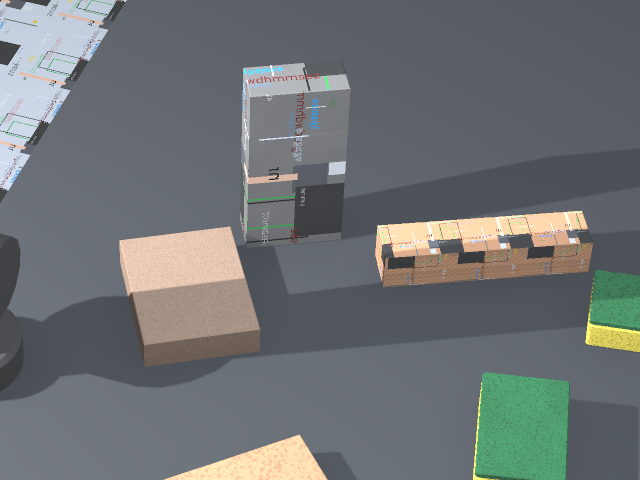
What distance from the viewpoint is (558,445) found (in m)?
1.785

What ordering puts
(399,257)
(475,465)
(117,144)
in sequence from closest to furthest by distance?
(475,465)
(399,257)
(117,144)

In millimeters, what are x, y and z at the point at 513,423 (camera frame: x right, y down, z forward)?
(155, 147, 1800)

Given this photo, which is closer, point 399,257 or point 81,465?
point 81,465

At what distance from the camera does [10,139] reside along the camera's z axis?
339.8 cm

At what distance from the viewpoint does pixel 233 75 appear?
2.163 m

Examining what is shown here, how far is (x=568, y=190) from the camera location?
2.062 meters

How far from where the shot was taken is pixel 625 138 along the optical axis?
211.8 cm

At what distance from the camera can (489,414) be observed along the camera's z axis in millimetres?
1806

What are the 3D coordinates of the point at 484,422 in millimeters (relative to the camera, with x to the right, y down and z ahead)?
(132, 146, 1799)

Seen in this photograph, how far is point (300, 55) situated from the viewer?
2189mm

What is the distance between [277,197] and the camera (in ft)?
6.404

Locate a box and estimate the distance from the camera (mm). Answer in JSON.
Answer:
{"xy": [483, 248], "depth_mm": 1947}

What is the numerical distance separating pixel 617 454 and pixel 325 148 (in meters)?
0.360

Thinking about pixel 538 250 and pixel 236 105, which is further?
pixel 236 105

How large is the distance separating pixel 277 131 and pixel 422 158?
22.9 cm

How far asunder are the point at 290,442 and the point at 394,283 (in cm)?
22.4

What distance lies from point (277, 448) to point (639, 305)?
348mm
